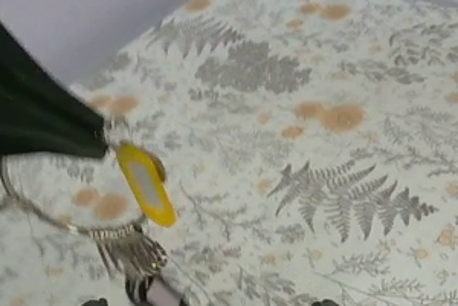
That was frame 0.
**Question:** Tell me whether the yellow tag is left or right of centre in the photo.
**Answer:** Left.

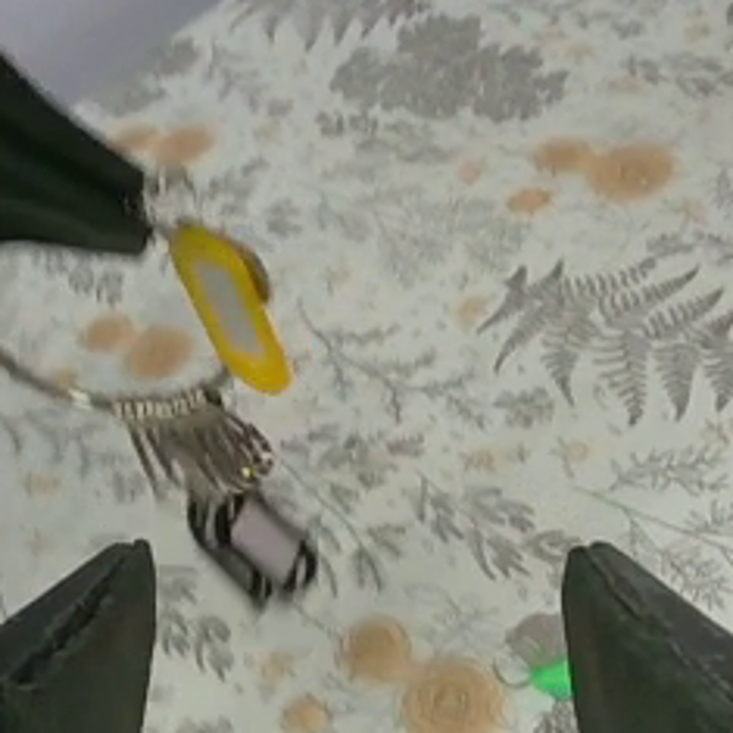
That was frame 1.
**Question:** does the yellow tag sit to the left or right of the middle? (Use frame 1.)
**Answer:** Left.

